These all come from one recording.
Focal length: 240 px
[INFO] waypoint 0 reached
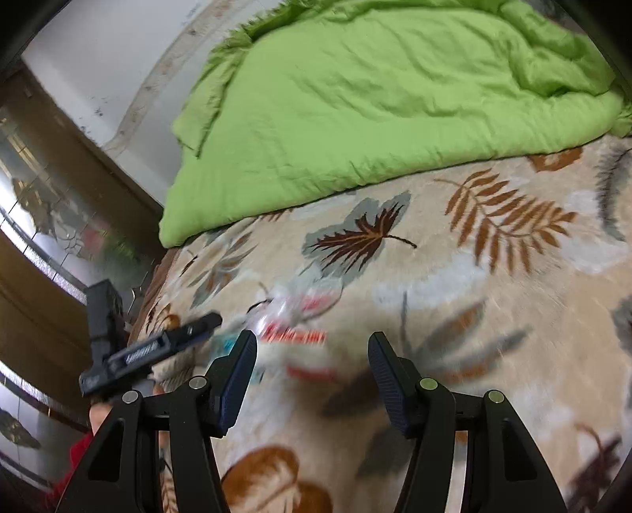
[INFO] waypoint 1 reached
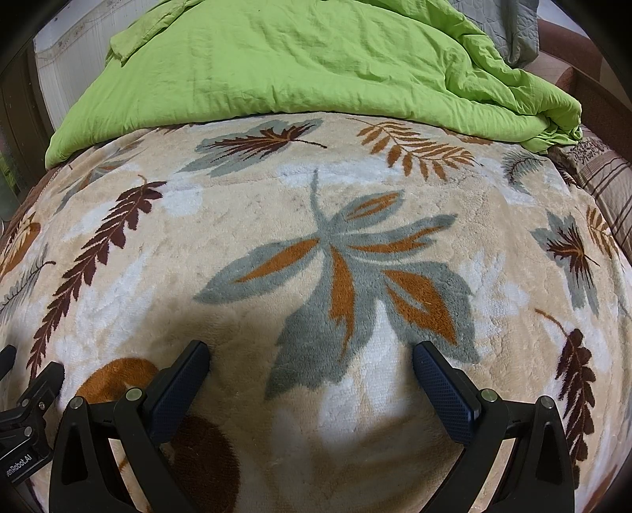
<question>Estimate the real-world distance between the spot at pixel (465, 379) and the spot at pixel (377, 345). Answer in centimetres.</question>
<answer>5 cm.</answer>
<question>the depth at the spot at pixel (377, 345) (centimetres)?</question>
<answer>11 cm.</answer>
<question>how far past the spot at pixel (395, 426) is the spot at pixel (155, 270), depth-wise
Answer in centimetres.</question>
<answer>5 cm.</answer>
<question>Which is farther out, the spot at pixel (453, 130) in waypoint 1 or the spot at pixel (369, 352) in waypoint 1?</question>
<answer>The spot at pixel (453, 130) in waypoint 1.</answer>
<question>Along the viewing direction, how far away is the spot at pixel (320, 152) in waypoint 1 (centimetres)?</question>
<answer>21 cm.</answer>
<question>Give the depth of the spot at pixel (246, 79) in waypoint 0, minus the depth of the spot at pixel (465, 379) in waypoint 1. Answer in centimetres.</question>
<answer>29 cm.</answer>
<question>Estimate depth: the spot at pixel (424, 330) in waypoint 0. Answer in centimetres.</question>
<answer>18 cm.</answer>
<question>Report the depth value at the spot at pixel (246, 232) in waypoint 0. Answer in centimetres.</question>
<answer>43 cm.</answer>
